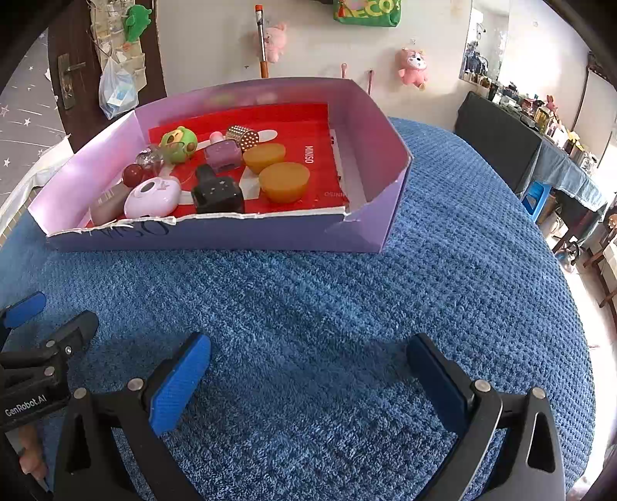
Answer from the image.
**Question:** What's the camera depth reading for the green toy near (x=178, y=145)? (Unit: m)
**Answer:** The green toy near (x=178, y=145) has a depth from the camera of 0.196 metres.

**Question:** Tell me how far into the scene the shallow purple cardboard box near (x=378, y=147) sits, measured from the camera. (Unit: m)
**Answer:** The camera sees the shallow purple cardboard box near (x=378, y=147) at a depth of 0.139 metres.

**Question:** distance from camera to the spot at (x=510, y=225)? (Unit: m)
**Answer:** Along the camera's viewing axis, the spot at (x=510, y=225) is 0.172 metres out.

